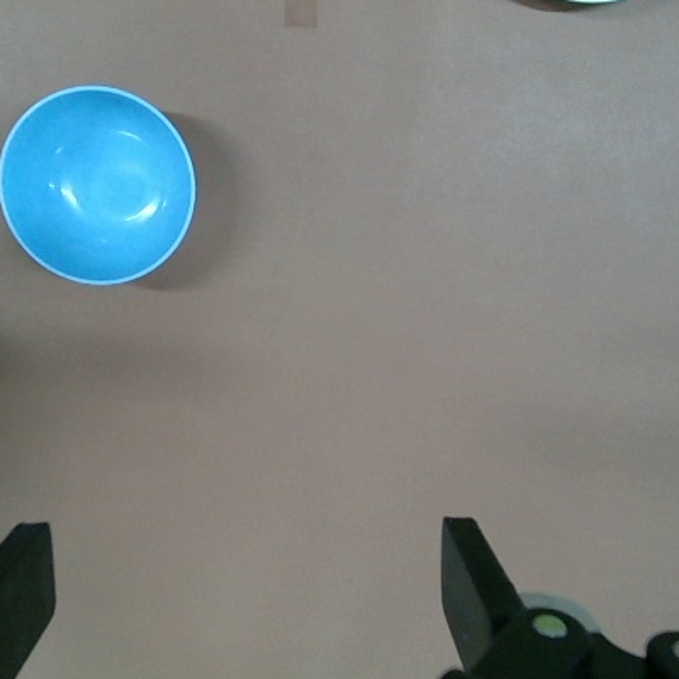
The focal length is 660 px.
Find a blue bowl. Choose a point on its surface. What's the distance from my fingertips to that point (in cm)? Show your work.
Where the fingertips would meet: pixel (250, 532), depth ≈ 16.4 cm
Blue bowl: pixel (95, 179), depth ≈ 48.8 cm
Forward = object depth - fingertip depth = 48.8 - 16.4 = 32.4 cm
Right of the fingertips ≈ -13.5 cm
Down from the fingertips ≈ -14.0 cm
Straight-line distance = √(forward² + right² + down²) = √(32.4² + (-13.5)² + (-14.0)²) = 37.8 cm
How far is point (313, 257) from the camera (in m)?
0.512
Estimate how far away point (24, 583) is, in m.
0.134
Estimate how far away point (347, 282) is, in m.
0.515
